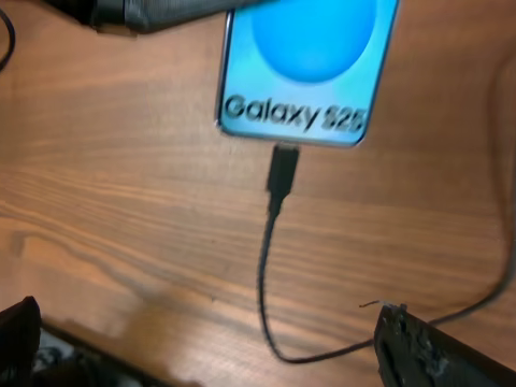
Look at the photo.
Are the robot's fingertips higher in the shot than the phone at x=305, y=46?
No.

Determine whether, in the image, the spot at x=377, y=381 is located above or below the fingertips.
The spot at x=377, y=381 appears below the fingertips in the image.

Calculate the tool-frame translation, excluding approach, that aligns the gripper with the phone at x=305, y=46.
You'd move 0.039 m right and 0.066 m up.

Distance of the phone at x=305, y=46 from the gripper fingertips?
Around 0.112 m to the phone at x=305, y=46.

